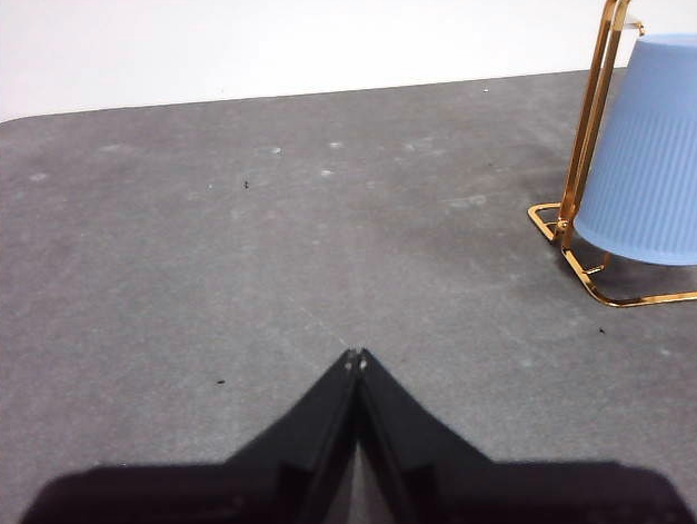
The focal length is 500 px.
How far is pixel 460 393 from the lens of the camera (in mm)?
261

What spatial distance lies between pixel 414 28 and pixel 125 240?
48.0 centimetres

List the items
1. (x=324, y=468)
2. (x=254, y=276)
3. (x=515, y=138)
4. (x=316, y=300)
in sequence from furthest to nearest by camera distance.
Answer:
(x=515, y=138) > (x=254, y=276) > (x=316, y=300) > (x=324, y=468)

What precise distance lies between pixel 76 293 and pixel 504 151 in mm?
399

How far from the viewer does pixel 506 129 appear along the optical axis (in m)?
0.556

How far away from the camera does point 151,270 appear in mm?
369

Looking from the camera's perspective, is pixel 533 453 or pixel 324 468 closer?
pixel 324 468

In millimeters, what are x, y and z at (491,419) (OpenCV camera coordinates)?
(70, 78, 247)

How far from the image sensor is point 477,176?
467mm

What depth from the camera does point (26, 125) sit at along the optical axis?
2.145 ft

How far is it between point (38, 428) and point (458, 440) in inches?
9.95

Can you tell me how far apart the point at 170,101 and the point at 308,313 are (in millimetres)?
495

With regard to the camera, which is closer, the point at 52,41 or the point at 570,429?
the point at 570,429

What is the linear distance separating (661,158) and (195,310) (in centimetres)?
28.0

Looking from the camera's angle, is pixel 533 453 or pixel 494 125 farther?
pixel 494 125

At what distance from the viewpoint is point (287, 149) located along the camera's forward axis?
541mm

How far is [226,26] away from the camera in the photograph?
2.125ft

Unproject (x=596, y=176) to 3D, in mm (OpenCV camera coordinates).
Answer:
(140, -48, 285)

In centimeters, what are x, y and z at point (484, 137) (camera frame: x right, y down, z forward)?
(14.6, -13.4, 54.2)

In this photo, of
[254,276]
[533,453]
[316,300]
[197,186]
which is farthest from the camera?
[197,186]

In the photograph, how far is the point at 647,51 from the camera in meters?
0.245

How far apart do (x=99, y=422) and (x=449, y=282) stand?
22.1 centimetres

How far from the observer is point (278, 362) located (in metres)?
0.287
